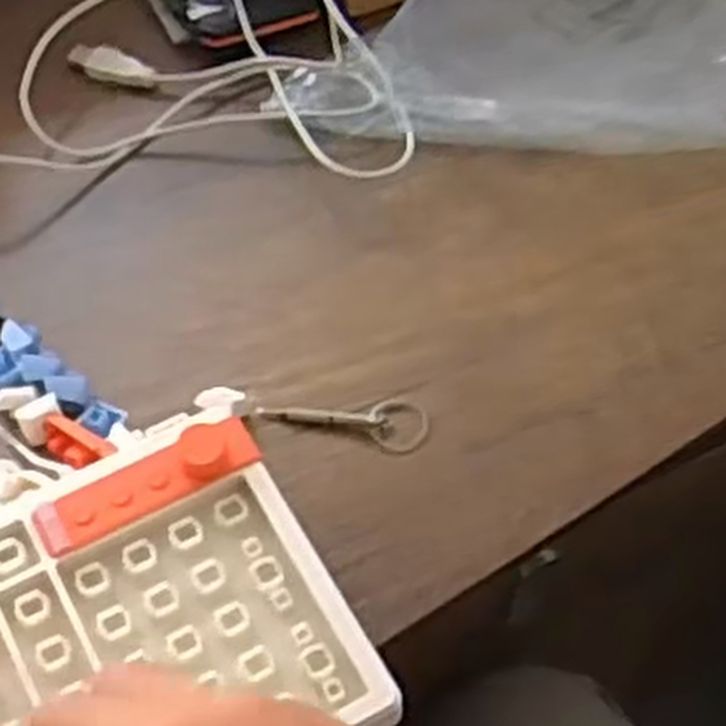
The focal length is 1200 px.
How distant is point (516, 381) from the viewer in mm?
519

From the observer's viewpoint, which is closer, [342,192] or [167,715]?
[167,715]

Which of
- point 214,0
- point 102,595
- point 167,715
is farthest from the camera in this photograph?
point 214,0

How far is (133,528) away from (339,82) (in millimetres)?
282

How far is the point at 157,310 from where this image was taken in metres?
0.546

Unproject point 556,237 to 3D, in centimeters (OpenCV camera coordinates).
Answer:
(8.8, -5.7, 55.9)

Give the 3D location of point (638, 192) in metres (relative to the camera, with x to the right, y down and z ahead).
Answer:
(0.128, -0.079, 0.570)

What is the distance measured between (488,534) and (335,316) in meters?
0.121

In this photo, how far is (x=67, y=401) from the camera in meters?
0.492

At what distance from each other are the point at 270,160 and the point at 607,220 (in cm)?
16.7

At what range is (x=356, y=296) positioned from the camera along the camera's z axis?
1.767ft

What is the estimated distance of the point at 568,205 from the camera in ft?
1.868

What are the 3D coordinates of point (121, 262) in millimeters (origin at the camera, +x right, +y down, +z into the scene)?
(-115, -48, 569)

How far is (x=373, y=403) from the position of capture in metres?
0.507

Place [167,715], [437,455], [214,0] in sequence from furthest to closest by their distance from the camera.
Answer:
[214,0] → [437,455] → [167,715]

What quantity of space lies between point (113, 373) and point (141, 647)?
0.145m

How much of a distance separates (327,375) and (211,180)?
0.459 feet

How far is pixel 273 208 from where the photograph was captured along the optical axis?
58.2 cm

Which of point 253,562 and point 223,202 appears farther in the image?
point 223,202

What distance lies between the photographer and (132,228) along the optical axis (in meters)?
0.583

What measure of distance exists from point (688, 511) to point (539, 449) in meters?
0.895

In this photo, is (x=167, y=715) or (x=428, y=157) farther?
(x=428, y=157)

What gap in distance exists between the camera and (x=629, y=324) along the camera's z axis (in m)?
0.529
